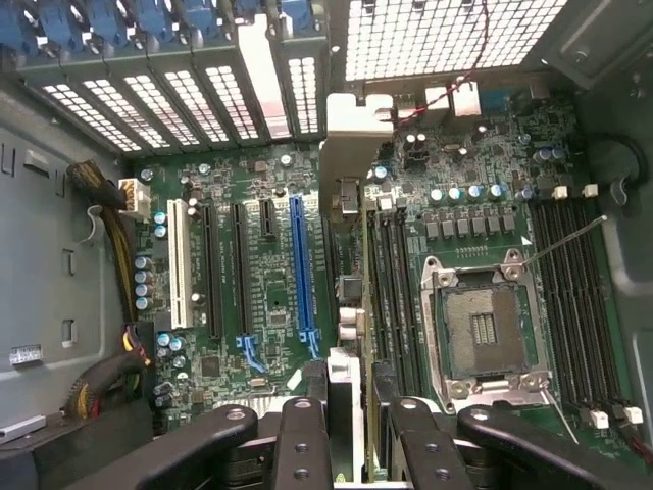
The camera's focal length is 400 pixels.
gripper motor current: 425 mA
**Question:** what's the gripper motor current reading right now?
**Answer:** the gripper motor current is 425 mA.

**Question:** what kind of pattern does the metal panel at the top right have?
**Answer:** it has a grid of small holes that let light through.

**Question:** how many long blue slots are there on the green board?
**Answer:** there's one long blue slot.

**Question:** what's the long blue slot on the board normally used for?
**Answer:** it's normally used for plugging in an expansion card, like a graphics card.

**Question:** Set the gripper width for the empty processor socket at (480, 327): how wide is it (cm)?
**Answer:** roughly 4.9 cm

